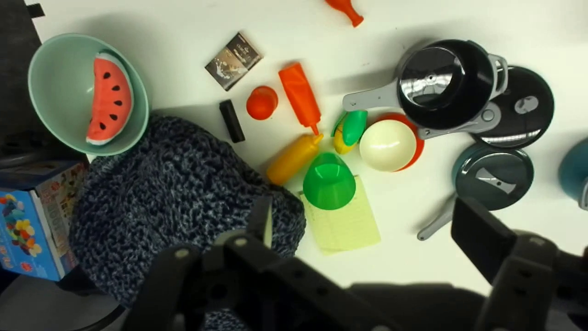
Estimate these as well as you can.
**Quick one: depth of the watermelon plushie at (111, 100), in inches? Reply in plain English.**
Approximately 19 inches.

**Work out how far the black pot at (443, 84) is from the pale aqua blue bowl at (55, 96). (in inches) Reply in plain English.**
22 inches

**what is the distance from camera to the green cup at (330, 182) minus the distance to the point at (212, 249)
(in inches) Reply in plain English.**
Approximately 16 inches.

**Work out how far the point at (109, 88) is from the camera's viewpoint. (in inches) Reply in plain English.**
I'd estimate 19 inches.

**How far is the pale aqua blue bowl at (55, 96) from where the picture was taken, in inches? Reply in plain English.**
19 inches or so.

**Along the viewing direction, how far away is the black pot at (443, 84), in inches? Reply in plain English.**
Estimated at 19 inches.

**I need to know if the point at (471, 191) is closer than 30 inches to the camera. Write 1 for yes and 0 for no.**
1

